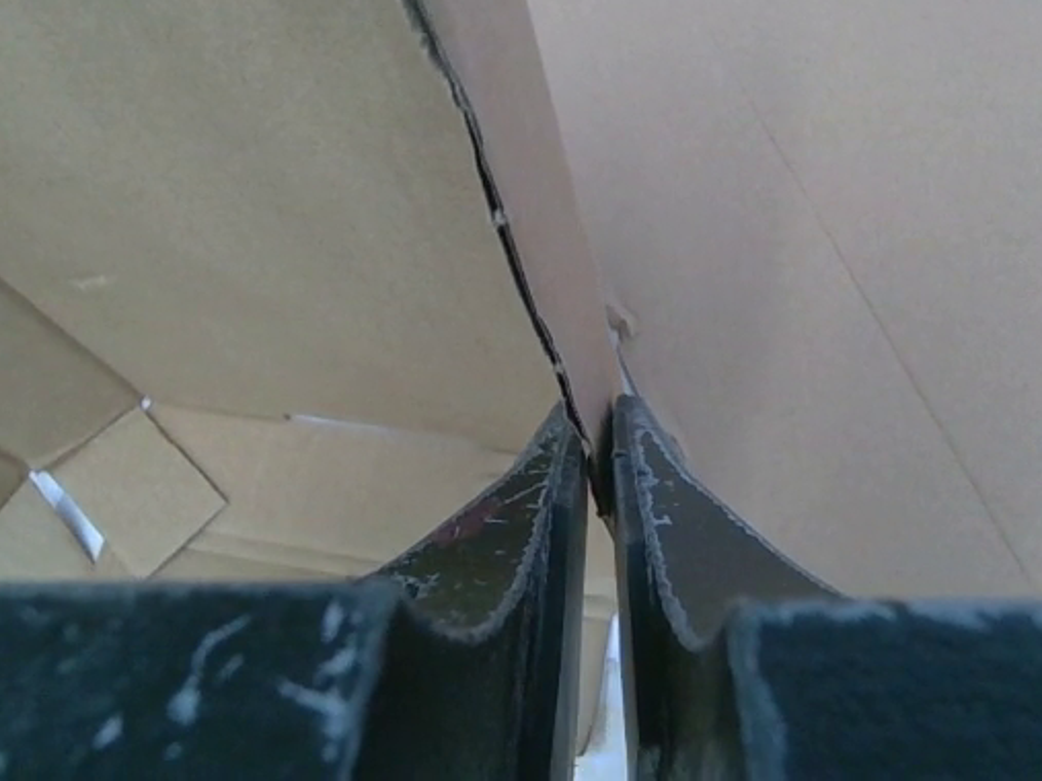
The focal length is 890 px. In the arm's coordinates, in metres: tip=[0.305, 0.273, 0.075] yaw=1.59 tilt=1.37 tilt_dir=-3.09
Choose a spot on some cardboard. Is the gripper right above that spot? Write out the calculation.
Cardboard: at (599, 442)
Spot straight below the gripper: (601, 416)
Offset right in the image ~ 0.004 m
Offset up in the image ~ -0.012 m
Image right, in the arm's axes = (cos(yaw), sin(yaw)) = (cos(1.59), sin(1.59)) = (-0.019, 1.000)
Image up, in the arm's axes = (-sin(yaw), cos(yaw)) = (-1.000, -0.019)
Move = offset right * image right + offset up * image up = 0.004 * (-0.019, 1.000) + (-0.012) * (-1.000, -0.019) = (0.012, 0.004) m
Target = tip + move = (0.305, 0.273) + (0.012, 0.004) = (0.317, 0.277) m
Distance to move = sqrt(0.012**2 + 0.004**2) = 0.013 m
Lined up (within 0.02 m)? 0.013 < 0.02, so yes
